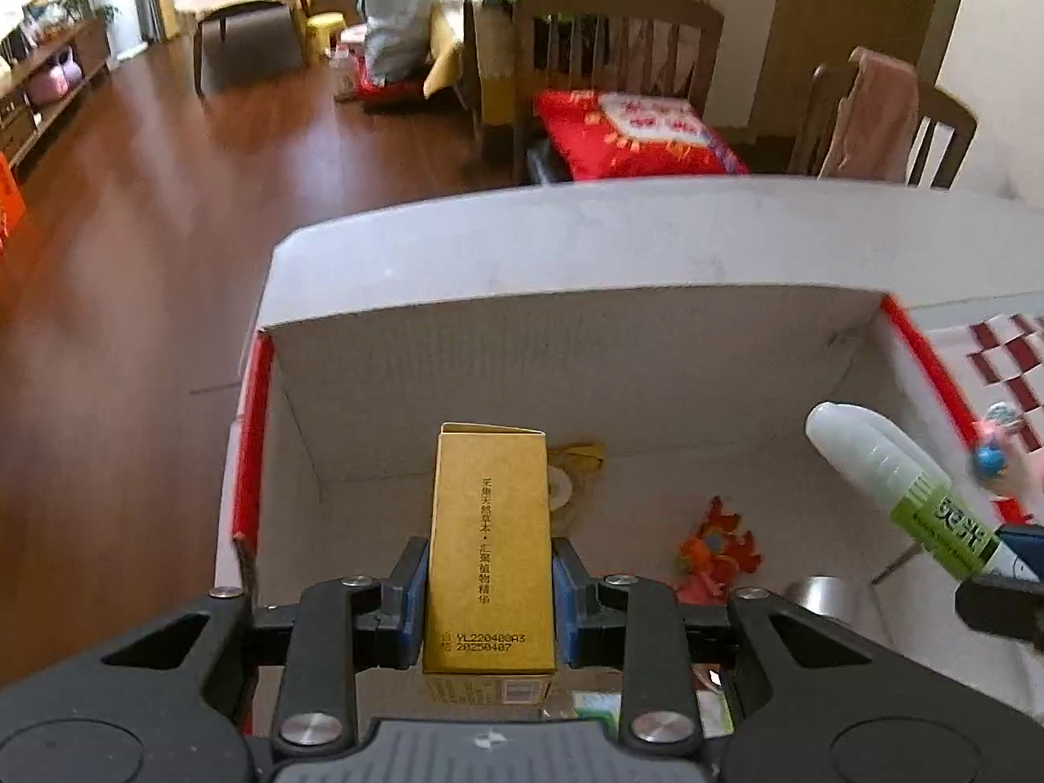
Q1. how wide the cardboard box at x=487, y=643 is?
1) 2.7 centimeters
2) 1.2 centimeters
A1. 1) 2.7 centimeters

